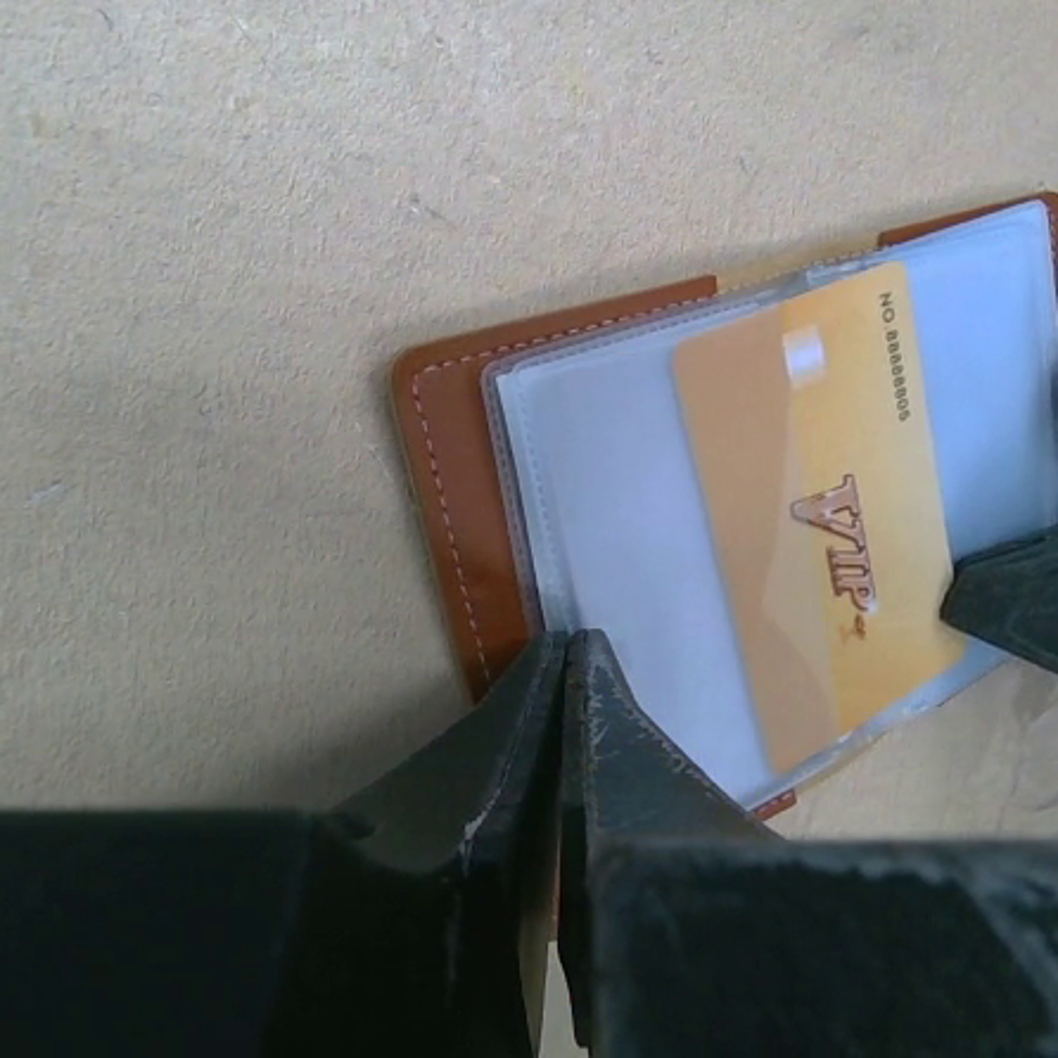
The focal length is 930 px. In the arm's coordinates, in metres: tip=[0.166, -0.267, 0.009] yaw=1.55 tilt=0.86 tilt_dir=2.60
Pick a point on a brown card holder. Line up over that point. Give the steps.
Brown card holder: pixel (437, 380)
Where the gripper would land: (542, 640)
Gap right in the picture ≈ -0.019 m
Gap up in the picture ≈ 0.043 m
Picture right, in the arm's axes = (cos(yaw), sin(yaw)) = (cos(1.55), sin(1.55)) = (0.021, 1.000)
Picture up, in the arm's axes = (-sin(yaw), cos(yaw)) = (-1.000, 0.021)
Move = gap right × picture right + gap up × picture up = -0.019 × (0.021, 1.000) + 0.043 × (-1.000, 0.021) = (-0.043, -0.018) m
New position = tip + move = (0.166, -0.267) + (-0.043, -0.018) = (0.123, -0.285) m
Length of the move = √((-0.043)² + (-0.018)²) = 0.047 m
Lined up before moving (within 0.02 m)? 0.047 ≥ 0.02, so no
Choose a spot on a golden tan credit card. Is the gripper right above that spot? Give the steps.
Golden tan credit card: pixel (800, 394)
Where the gripper would land: (542, 640)
Gap right in the picture ≈ 0.047 m
Gap up in the picture ≈ 0.041 m
Picture right, in the arm's axes = (cos(yaw), sin(yaw)) = (cos(1.55), sin(1.55)) = (0.021, 1.000)
Picture up, in the arm's axes = (-sin(yaw), cos(yaw)) = (-1.000, 0.021)
Move = gap right × picture right + gap up × picture up = 0.047 × (0.021, 1.000) + 0.041 × (-1.000, 0.021) = (-0.040, 0.048) m
New position = tip + move = (0.166, -0.267) + (-0.040, 0.048) = (0.126, -0.219) m
Length of the move = √((-0.040)² + 0.048²) = 0.062 m
Lined up (within 0.02 m)? 0.062 ≥ 0.02, so no
